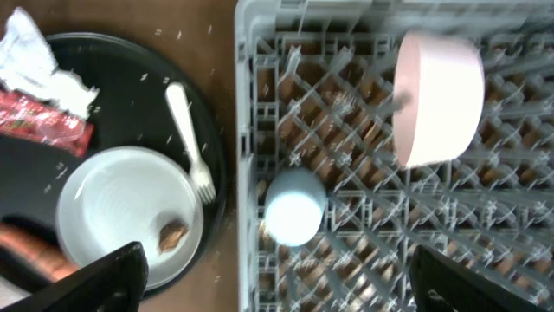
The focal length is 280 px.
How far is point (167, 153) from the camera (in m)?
0.373
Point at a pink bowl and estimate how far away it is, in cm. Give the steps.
Position in the image: (439, 78)
Opposite edges: (432, 162), (443, 37)
Apparent size = √((443 − 432)² + (162 − 37)²) = 125 px
Physical size ≈ 10.0 cm
Distance from the camera = focal length × physical size ÷ apparent size = 280 × 10.0 ÷ 125 = 22.4 cm
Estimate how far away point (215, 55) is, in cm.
37.0
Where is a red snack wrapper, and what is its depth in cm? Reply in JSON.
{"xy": [33, 122], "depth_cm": 35.8}
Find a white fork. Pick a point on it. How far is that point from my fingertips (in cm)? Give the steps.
Where the fingertips would meet: at (274, 258), depth ≈ 9.5 cm
White fork: at (176, 96), depth ≈ 36.1 cm
Forward = object depth − fingertip depth = 36.1 − 9.5 = 26.6 cm
Right of the fingertips ≈ -12.6 cm
Down from the fingertips ≈ -11.0 cm
Straight-line distance = √(forward² + right² + down²) = √(26.6² + (-12.6)² + (-11.0)²) = 31.4 cm
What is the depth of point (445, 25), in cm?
33.0
